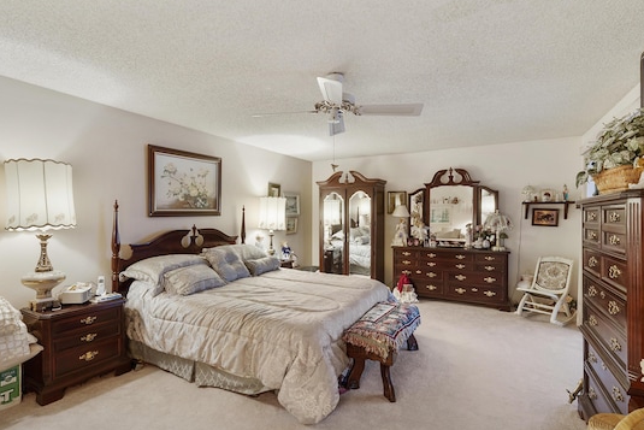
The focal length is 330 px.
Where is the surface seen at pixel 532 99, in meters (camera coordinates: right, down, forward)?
(1.94, -1.06, 3.25)

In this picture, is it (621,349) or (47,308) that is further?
(47,308)

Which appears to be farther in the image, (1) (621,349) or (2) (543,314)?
(2) (543,314)

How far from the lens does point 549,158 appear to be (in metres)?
4.96

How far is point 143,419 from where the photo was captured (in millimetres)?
2131

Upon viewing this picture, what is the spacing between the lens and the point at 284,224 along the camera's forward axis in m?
5.18

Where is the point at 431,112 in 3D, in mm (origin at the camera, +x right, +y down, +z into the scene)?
(1127, -1057, 3586)

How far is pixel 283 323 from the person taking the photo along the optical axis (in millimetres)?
2368

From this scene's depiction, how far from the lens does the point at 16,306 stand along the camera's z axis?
253 cm

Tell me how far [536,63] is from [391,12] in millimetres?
1313

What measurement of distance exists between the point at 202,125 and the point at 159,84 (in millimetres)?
1241

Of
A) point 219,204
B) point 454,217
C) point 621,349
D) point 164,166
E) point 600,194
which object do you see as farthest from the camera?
point 454,217

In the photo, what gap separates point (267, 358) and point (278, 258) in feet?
8.36

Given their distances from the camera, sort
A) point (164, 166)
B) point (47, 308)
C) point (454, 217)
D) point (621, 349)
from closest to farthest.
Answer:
point (621, 349)
point (47, 308)
point (164, 166)
point (454, 217)

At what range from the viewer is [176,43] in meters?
2.11

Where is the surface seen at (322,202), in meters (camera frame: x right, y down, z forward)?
(-0.02, -0.21, 6.07)

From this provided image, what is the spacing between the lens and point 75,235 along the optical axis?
9.62ft

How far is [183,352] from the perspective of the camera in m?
2.64

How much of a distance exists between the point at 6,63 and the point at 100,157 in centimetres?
100

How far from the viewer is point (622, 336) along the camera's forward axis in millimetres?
1567

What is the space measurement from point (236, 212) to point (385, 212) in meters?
2.70

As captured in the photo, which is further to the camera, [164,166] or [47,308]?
[164,166]

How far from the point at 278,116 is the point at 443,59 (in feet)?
5.83
